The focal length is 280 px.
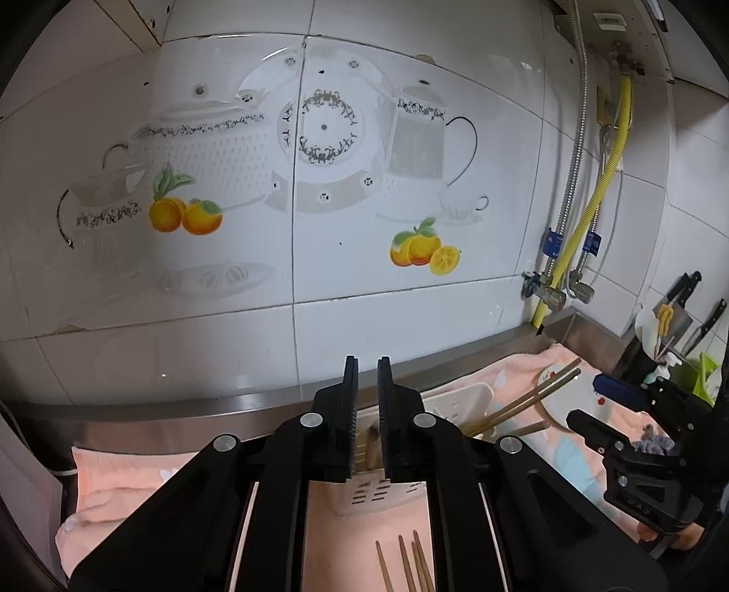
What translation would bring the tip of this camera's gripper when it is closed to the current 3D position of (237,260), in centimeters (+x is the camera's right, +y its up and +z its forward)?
(-11.2, 6.4, 9.2)

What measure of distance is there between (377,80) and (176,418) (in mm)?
392

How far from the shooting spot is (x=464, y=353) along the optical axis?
0.404m

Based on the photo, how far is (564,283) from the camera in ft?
1.500

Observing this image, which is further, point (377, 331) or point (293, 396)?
point (377, 331)

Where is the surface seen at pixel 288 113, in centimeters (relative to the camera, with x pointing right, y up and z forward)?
(-6.2, 14.4, 18.3)

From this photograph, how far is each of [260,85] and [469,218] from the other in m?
0.262

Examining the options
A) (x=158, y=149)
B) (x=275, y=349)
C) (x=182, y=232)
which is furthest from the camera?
(x=275, y=349)

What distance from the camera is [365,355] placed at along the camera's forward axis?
1.108ft

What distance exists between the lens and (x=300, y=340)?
28.8 cm

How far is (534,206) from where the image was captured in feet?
1.146

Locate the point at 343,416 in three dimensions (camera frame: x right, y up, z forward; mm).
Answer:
(-7, -38, 82)

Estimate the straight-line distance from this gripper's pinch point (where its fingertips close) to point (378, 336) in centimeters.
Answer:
20.3

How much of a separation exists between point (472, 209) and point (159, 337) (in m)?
0.367

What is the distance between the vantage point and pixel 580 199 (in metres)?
0.397

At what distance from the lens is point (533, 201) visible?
1.130 feet

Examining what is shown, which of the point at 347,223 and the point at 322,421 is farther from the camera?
the point at 347,223

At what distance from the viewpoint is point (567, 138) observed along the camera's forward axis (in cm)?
31.9

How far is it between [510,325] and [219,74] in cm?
53.7

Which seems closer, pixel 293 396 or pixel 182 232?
pixel 182 232

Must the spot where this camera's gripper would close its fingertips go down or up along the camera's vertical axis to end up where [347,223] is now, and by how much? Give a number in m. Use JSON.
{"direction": "up", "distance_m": 0.100}

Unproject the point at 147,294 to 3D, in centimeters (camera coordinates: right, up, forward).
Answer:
(-19.7, 0.0, 19.6)

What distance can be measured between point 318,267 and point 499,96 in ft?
0.957

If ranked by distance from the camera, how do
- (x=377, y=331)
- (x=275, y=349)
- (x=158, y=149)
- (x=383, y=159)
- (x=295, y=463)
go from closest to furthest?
(x=295, y=463) < (x=158, y=149) < (x=383, y=159) < (x=275, y=349) < (x=377, y=331)

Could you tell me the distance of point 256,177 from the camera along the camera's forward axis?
0.199 meters

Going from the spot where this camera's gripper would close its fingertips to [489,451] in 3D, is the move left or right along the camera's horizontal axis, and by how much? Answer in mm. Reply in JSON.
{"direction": "right", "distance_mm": 35}

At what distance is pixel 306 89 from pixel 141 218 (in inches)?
6.72
